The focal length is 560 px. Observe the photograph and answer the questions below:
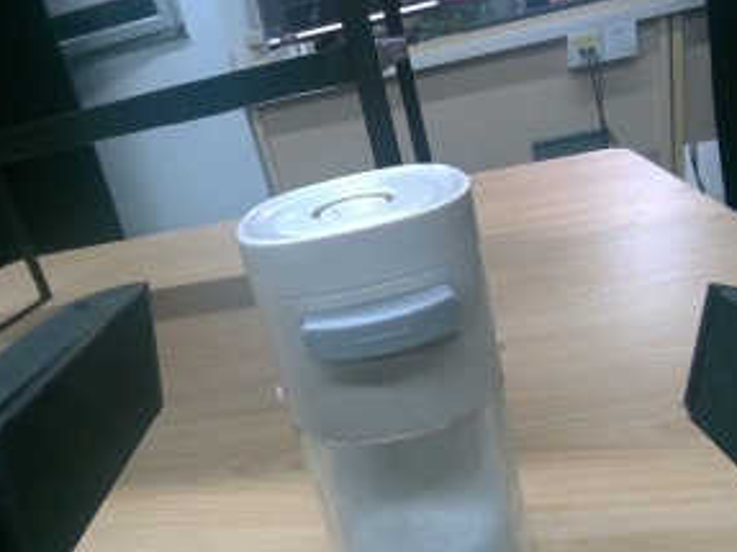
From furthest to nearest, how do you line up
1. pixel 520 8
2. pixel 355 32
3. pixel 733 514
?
pixel 520 8
pixel 355 32
pixel 733 514

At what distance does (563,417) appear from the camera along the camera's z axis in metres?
0.246

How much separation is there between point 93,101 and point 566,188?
5.665ft

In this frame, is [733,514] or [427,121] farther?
[427,121]

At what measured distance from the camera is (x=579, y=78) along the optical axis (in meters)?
1.563

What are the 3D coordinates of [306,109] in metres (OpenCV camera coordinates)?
(-0.190, -0.517, 1.717)

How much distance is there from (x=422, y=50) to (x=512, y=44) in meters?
0.253

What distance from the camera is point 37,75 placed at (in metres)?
1.592

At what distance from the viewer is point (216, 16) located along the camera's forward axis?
1655 mm

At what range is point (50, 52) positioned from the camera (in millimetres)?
1611

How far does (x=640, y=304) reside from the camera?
0.321 meters

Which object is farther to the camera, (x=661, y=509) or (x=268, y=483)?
(x=268, y=483)

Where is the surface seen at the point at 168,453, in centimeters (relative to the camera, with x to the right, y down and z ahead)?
(-10.2, 9.0, 28.6)

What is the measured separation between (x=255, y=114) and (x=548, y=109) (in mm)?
885

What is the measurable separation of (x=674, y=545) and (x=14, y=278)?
2.602 feet

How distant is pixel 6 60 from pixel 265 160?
75.7 cm

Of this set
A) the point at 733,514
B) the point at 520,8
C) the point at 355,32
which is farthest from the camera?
the point at 520,8

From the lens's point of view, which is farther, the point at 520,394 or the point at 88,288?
the point at 88,288

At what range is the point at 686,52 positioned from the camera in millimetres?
1497

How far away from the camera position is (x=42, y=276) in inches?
22.79

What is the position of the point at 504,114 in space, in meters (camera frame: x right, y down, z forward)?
(0.402, -0.479, 1.636)

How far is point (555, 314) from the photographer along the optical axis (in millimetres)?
332

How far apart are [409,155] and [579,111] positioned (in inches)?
19.94
